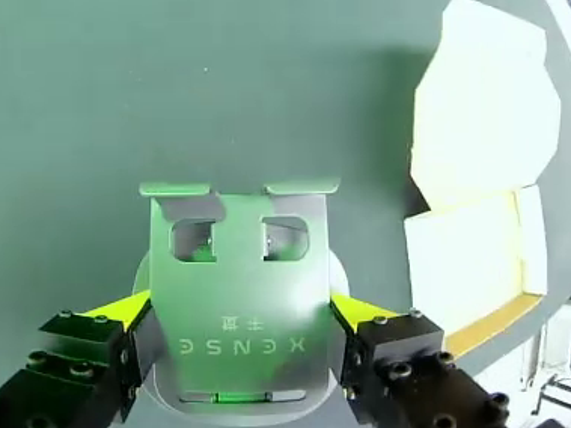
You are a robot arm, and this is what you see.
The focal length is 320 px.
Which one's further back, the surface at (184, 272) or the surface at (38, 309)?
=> surface at (38, 309)
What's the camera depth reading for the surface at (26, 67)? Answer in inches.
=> 8.2
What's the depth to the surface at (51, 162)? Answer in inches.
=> 8.5
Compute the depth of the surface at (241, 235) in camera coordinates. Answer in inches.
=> 4.0
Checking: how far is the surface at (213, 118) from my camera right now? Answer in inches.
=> 9.9
